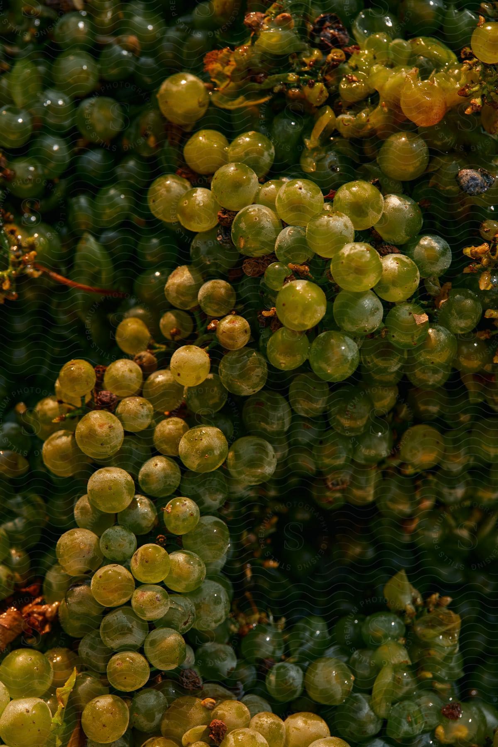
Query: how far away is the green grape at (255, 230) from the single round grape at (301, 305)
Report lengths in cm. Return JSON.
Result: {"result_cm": 3}
